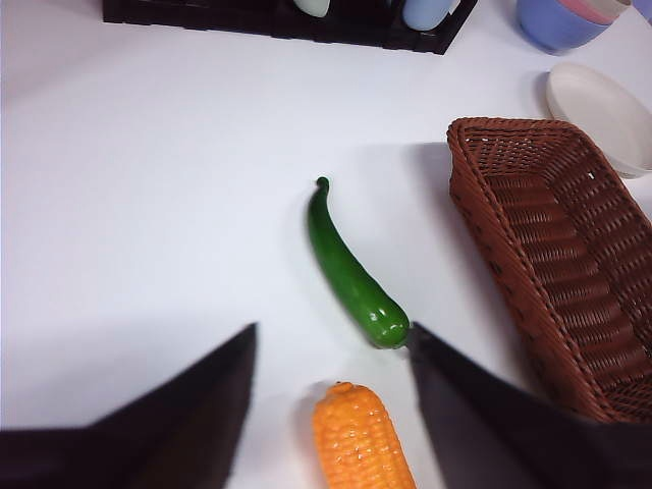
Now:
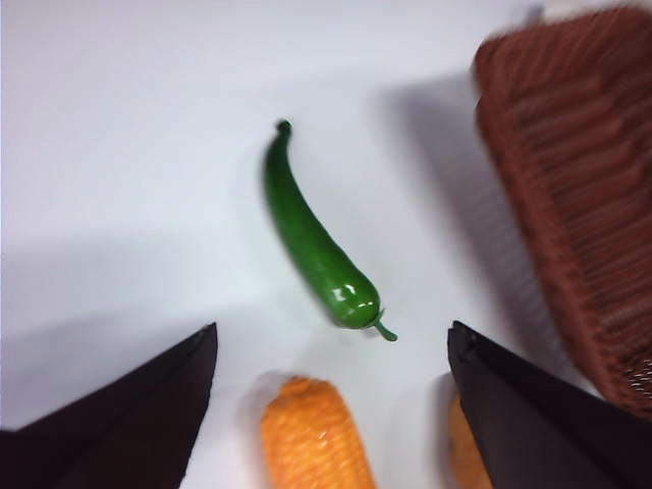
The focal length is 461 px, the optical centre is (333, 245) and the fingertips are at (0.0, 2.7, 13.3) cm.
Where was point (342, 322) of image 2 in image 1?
[378, 342]
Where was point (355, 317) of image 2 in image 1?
[388, 337]
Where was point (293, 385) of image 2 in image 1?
[337, 387]
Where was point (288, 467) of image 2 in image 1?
[336, 451]
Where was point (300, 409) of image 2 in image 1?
[343, 403]
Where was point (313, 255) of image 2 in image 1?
[350, 285]
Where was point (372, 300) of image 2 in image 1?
[402, 321]
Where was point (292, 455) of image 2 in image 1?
[339, 441]
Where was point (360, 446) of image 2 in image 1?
[396, 438]
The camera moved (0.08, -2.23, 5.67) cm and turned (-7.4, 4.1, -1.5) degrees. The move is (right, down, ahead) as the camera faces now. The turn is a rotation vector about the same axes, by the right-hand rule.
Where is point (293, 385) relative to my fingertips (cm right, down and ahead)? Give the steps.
In image 1: (337, 387)
Lens distortion: small
With the camera's turn undone = (337, 387) rotated by (7.4, -4.1, 1.5) degrees = (301, 324)
Disparity in y = 324 - 385 = -61 px
Pixels from centre = 324 - 245 = 79 px
Depth = (focal length · move down - pixels from centre · move ahead) / disparity = (461 · (-2.23) - 79 · 5.67) / (-61) = (-1028.03 - 447.93) / (-61) = -1475.96 / (-61) = 24.2 cm
Right of the camera = (x - centre x) · depth / focal length = (293 - 333) · 24.2 / 461 = -2.1 cm
Down from the camera = (y - centre y) · depth / focal length = (385 - 245) · 24.2 / 461 = 7.3 cm
From the fingertips = (right, down, depth) - fingertips = (-2.1, 7.3, 24.2) - (0.0, 2.7, 13.3) = (-2.1, 4.6, 10.9) cm
Between the fingers? no
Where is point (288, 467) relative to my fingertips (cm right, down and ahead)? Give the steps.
In image 1: (336, 451)
Lens distortion: small
With the camera's turn undone = (336, 451) rotated by (7.4, -4.1, 1.5) degrees = (299, 383)
Disparity in y = 383 - 467 = -84 px
Pixels from centre = 383 - 245 = 138 px
Depth = (focal length · move down - pixels from centre · move ahead) / disparity = (461 · (-2.23) - 138 · 5.67) / (-84) = (-1028.03 - 782.46) / (-84) = -1810.49 / (-84) = 21.6 cm
Right of the camera = (x - centre x) · depth / focal length = (288 - 333) · 21.6 / 461 = -2.1 cm
Down from the camera = (y - centre y) · depth / focal length = (467 - 245) · 21.6 / 461 = 10.4 cm
From the fingertips = (right, down, depth) - fingertips = (-2.1, 10.4, 21.6) - (0.0, 2.7, 13.3) = (-2.1, 7.7, 8.3) cm
Between the fingers? no
